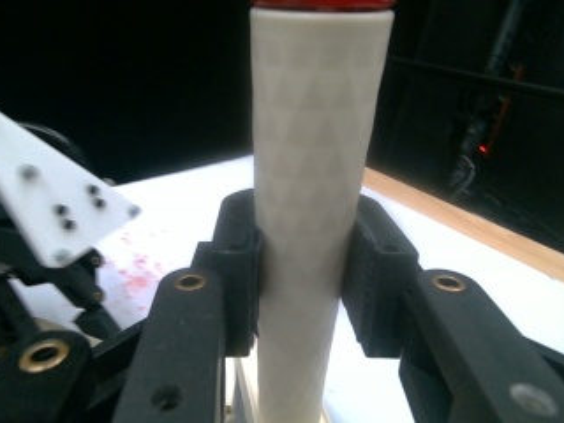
Input: What is the distance between the camera and the brush at (321, 177)?
(1) 15.2 cm
(2) 7.6 cm
Output: 2
Input: The point at (291, 291) is how far from the camera?
(1) 14.3 cm
(2) 3.5 cm
(3) 9.0 cm
(4) 5.6 cm
Output: 3
Input: the point at (397, 194) further from lens than the point at (332, 71)
(1) No
(2) Yes
Output: 2
Input: I need to know which is nearer the camera, the point at (265, 312) or the point at (455, 230).
(1) the point at (265, 312)
(2) the point at (455, 230)
Output: 1
Input: Looking at this photo, what's the depth of the point at (559, 231)?
(1) 221.9 cm
(2) 157.6 cm
Output: 2
Input: Report the depth value at the point at (43, 27).
(1) 10.0 cm
(2) 74.8 cm
(3) 19.6 cm
(4) 38.3 cm
Output: 2
